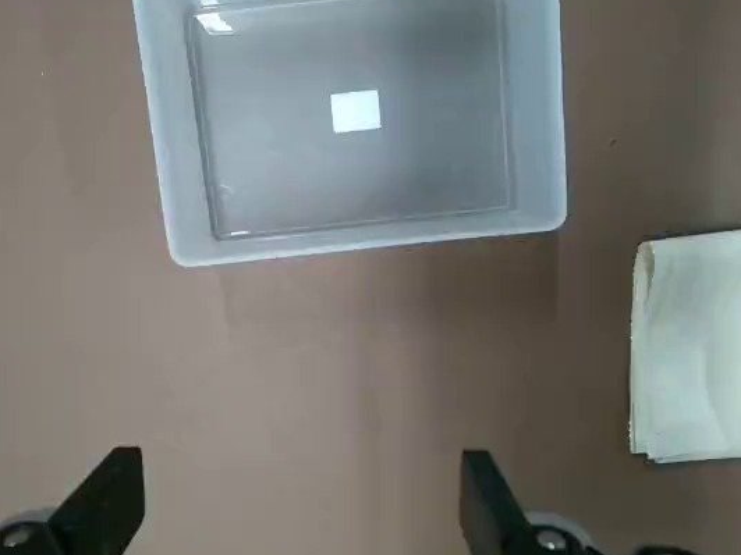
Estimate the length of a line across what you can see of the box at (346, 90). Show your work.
Real size ≈ 32.5 cm
Endpoints: (148, 111), (561, 69)
Size in pixels = √((561 - 148)² + (111 - 69)²) = 415 px
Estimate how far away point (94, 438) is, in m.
0.577
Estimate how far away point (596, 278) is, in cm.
54.1
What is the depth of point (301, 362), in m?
0.560
